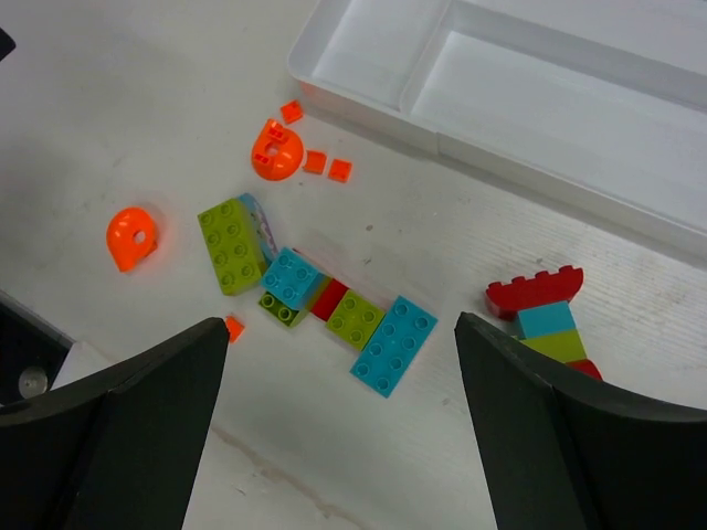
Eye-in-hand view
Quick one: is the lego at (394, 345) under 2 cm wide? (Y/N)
N.
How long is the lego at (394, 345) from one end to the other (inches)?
2.5 in.
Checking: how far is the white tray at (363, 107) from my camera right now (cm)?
32.1 cm.
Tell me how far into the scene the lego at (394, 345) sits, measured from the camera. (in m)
0.293 m.
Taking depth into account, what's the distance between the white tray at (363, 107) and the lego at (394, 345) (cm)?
17.3 cm.
